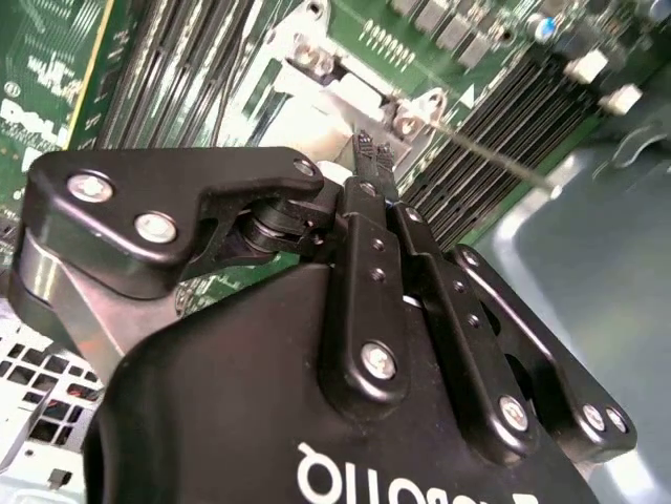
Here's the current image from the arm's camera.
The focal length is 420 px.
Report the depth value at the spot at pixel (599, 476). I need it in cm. 11.4 cm
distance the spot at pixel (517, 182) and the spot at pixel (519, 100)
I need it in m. 0.036 m
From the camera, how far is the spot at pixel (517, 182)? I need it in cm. 18.1 cm
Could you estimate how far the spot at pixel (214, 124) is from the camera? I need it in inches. 6.5 in
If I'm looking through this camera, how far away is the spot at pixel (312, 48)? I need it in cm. 14.6 cm
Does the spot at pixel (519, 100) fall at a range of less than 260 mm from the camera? Yes
